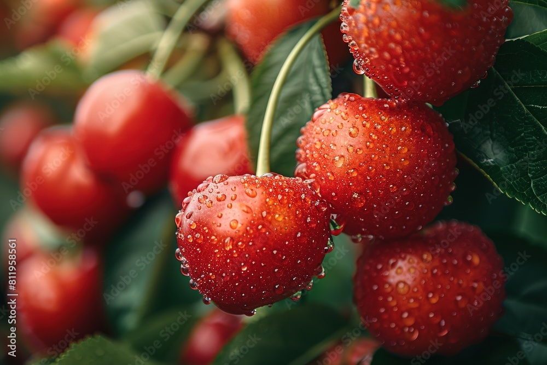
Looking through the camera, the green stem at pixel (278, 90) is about 4.6 inches away.
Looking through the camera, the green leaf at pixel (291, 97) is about 5.1 inches away.
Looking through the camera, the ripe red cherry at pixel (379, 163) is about 4.1 inches away.
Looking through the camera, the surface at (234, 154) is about 5.7 inches away.
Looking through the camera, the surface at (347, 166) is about 4.2 inches away.
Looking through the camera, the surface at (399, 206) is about 4.2 inches away.
